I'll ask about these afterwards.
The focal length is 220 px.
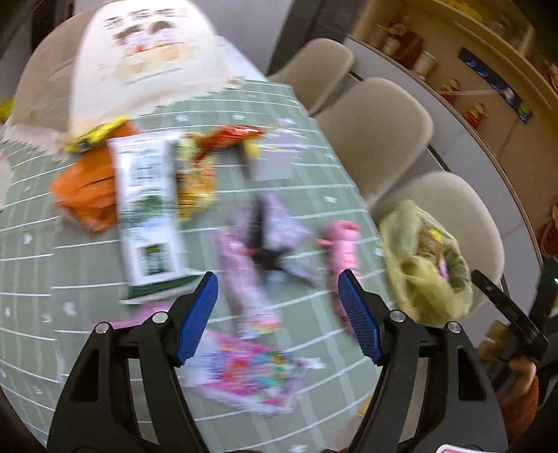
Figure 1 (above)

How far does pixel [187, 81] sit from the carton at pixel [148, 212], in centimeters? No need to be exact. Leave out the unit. 32
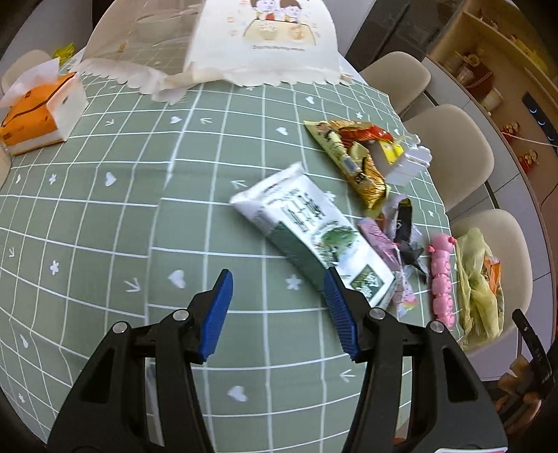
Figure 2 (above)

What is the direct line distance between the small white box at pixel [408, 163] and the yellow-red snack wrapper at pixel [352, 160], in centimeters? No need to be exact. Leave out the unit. 8
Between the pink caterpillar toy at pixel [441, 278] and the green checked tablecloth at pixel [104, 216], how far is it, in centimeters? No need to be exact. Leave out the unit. 39
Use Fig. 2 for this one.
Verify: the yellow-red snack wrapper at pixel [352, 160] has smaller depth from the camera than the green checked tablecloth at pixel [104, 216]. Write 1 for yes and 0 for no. 0
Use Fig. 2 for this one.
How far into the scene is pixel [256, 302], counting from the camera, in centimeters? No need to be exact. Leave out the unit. 17
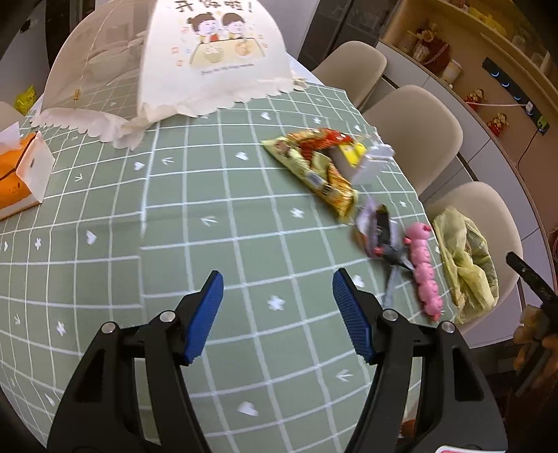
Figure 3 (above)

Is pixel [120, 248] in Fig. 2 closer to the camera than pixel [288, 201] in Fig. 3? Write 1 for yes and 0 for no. 1
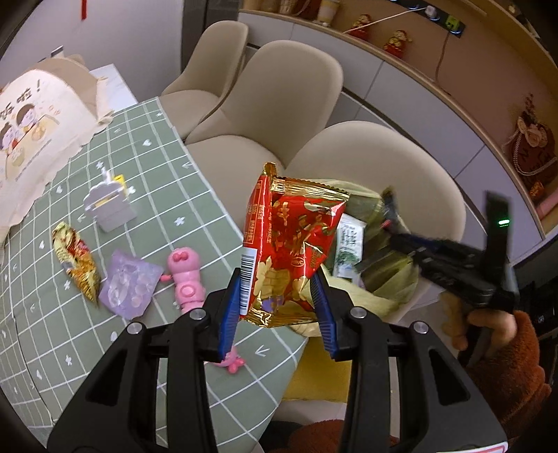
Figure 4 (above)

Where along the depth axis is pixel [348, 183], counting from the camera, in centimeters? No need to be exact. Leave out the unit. 34
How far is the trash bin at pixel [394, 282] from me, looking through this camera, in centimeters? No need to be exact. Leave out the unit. 28
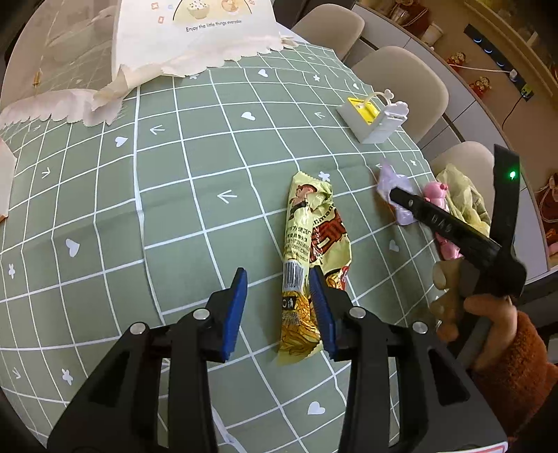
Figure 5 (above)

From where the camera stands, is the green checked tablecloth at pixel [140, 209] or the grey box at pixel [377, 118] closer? green checked tablecloth
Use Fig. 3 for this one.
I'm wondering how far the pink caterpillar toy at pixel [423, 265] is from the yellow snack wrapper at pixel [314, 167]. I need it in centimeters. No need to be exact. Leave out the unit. 20
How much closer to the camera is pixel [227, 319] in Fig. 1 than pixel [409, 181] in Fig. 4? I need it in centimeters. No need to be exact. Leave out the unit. 13
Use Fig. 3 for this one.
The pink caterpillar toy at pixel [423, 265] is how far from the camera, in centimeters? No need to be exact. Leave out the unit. 24
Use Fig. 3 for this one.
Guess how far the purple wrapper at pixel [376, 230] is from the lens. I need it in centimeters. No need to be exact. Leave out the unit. 24
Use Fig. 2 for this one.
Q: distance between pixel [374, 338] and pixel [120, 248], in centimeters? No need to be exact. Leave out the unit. 19
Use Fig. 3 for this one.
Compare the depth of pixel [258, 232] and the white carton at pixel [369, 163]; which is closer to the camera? pixel [258, 232]
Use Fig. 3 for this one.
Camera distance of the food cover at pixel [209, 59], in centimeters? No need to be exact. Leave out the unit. 27
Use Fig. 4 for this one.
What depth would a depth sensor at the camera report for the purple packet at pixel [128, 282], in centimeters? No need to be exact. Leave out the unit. 20
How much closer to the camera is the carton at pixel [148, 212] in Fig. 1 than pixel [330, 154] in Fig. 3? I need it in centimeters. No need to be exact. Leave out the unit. 15
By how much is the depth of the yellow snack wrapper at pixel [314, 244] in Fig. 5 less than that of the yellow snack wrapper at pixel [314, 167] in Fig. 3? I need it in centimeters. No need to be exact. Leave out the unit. 12
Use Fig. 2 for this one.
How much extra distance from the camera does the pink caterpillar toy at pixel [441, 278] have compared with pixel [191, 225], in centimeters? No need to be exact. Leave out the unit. 3
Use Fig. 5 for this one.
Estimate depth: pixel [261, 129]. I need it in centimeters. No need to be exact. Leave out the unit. 21
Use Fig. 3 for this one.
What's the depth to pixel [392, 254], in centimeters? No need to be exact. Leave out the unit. 23
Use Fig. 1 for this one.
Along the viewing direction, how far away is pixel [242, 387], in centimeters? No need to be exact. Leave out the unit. 15
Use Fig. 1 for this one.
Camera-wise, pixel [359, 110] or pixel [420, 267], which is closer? pixel [420, 267]
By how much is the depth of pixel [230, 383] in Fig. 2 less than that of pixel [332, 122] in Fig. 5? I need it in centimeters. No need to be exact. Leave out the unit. 12
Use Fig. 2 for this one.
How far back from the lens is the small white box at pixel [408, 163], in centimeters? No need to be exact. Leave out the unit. 23
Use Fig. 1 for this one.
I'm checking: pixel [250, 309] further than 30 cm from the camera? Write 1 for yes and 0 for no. 0
